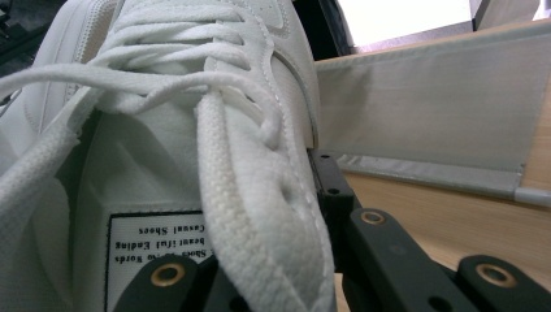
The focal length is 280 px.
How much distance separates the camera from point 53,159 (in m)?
0.078

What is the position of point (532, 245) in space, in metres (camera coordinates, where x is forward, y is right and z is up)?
(0.190, 0.174, -0.061)

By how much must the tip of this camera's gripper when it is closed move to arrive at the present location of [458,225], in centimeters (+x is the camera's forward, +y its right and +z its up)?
(11.1, 13.7, -4.9)

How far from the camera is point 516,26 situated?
0.363m

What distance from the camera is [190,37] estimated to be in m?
0.098

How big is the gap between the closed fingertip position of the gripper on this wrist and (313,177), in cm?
2.2

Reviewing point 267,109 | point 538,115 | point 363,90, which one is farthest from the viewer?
point 363,90

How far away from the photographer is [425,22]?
5.354 ft

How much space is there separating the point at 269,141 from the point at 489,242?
215mm

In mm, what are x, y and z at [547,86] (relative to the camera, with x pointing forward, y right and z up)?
(276, 268, 68)

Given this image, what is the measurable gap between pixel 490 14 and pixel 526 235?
1.904 meters

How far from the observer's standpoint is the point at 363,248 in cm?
6.6

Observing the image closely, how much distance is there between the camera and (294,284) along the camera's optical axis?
0.184ft

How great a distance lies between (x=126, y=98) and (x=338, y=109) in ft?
1.228

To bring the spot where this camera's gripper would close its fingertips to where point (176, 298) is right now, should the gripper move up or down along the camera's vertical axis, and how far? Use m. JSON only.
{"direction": "down", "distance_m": 0.020}

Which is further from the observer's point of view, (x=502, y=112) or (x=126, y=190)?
(x=502, y=112)

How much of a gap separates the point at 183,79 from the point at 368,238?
66 millimetres

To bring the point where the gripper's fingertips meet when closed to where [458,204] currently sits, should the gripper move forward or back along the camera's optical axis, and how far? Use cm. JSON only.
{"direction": "forward", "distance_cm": 12.3}

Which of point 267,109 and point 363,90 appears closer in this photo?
point 267,109

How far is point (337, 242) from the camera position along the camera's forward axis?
81 mm

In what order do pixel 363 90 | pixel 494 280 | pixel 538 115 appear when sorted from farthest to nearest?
1. pixel 363 90
2. pixel 538 115
3. pixel 494 280

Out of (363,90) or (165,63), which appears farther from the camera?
(363,90)

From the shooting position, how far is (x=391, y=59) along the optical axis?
459 mm

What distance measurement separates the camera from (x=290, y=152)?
79 millimetres

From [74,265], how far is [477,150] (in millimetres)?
309

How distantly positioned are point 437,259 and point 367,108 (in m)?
0.232

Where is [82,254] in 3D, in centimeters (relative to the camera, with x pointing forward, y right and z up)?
(9.4, -6.4, -3.3)
